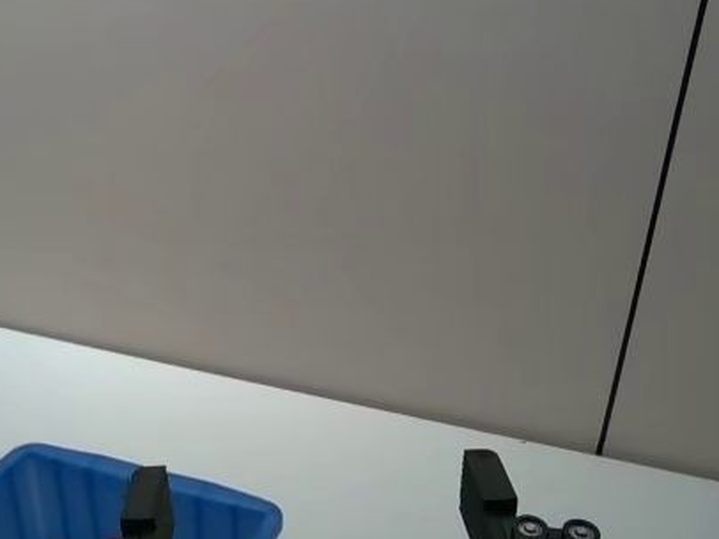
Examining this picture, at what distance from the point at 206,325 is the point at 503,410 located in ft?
0.92

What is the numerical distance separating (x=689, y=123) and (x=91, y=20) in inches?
18.63

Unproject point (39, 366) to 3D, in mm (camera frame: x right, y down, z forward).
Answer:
(-308, 93, 643)

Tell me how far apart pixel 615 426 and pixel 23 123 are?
58.8 centimetres

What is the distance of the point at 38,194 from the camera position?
65.8 cm

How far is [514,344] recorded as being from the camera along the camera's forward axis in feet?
1.89

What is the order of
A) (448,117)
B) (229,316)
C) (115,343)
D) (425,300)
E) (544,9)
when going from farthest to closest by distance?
(115,343), (229,316), (425,300), (448,117), (544,9)

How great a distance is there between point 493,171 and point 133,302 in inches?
14.27

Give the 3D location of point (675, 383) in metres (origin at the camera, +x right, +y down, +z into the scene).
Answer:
(0.240, 0.088, 0.550)

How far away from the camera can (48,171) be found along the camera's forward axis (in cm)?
64.6

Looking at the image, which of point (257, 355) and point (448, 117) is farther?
point (257, 355)

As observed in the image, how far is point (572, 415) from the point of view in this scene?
1.911 feet

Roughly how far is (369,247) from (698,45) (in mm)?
268

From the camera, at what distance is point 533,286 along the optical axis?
55.7 centimetres

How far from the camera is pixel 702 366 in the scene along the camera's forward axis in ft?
1.77

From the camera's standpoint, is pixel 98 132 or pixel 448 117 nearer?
pixel 448 117

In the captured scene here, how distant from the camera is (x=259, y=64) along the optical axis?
0.56 metres

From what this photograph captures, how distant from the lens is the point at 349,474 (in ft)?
1.74

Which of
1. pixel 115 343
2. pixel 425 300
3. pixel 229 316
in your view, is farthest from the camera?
pixel 115 343

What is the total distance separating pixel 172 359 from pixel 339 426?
0.20m

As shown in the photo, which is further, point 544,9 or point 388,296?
point 388,296

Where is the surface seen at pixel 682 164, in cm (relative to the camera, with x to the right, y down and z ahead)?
(22.0, -7.1, 50.0)

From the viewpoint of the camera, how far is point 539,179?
0.53 metres
